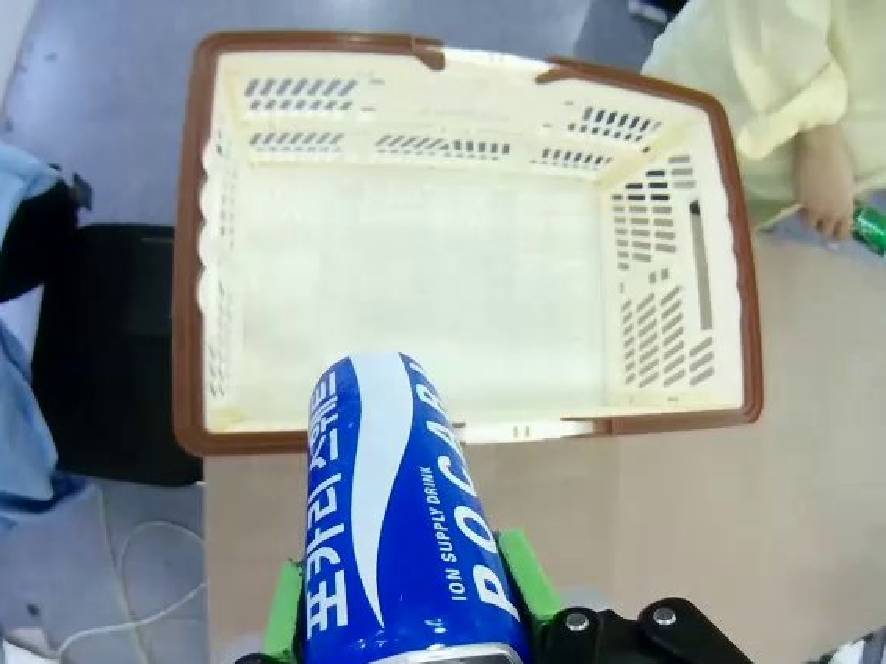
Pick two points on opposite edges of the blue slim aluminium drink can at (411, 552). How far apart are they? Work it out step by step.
Real size ≈ 4.3 cm
Opposite edges: (306, 552), (497, 552)
Apparent size = 497 - 306 = 191 px
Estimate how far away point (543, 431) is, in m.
0.324
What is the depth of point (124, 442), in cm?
96.0
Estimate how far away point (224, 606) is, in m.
0.479
